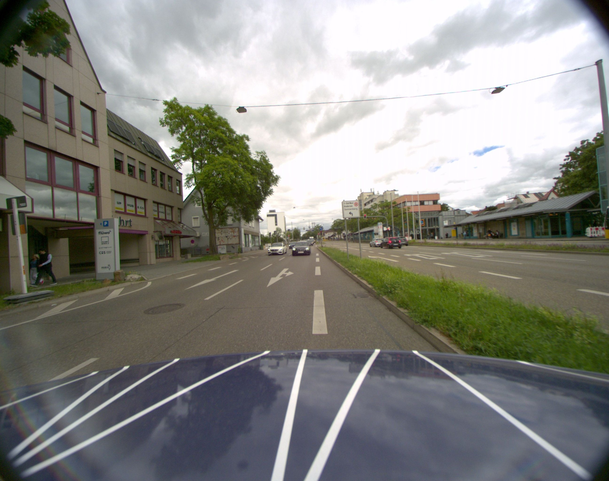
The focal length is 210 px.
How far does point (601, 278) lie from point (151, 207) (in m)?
27.5

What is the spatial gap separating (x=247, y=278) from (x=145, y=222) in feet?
51.4

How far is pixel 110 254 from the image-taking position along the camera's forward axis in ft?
33.5

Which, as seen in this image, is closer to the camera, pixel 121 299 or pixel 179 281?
pixel 121 299

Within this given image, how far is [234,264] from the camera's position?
16893 mm

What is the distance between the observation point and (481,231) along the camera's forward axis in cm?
3613

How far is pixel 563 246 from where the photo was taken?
45.4 ft

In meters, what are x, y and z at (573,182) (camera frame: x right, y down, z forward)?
(47.03, -10.65, 37.59)

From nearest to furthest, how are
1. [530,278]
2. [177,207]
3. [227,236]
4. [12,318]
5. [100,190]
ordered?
[12,318] < [530,278] < [100,190] < [177,207] < [227,236]

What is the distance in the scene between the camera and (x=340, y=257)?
14.0 m

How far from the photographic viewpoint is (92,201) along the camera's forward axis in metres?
11.8

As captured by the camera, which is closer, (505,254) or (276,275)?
(276,275)

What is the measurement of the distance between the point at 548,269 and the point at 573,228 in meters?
27.6

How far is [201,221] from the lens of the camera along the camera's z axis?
32.6 m

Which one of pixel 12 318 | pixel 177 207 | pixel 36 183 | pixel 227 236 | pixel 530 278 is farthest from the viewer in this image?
pixel 227 236

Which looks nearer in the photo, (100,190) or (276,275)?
(276,275)

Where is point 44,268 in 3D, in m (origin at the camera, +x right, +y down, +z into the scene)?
(-12.49, 1.21, 10.23)

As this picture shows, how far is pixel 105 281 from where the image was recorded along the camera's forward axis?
28.2 ft

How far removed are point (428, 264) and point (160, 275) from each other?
14593mm

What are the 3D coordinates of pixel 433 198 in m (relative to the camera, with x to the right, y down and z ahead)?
(45.10, -15.80, 75.51)

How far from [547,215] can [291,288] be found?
34.5 metres

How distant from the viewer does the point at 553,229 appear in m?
26.8

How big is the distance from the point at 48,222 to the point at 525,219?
1771 inches
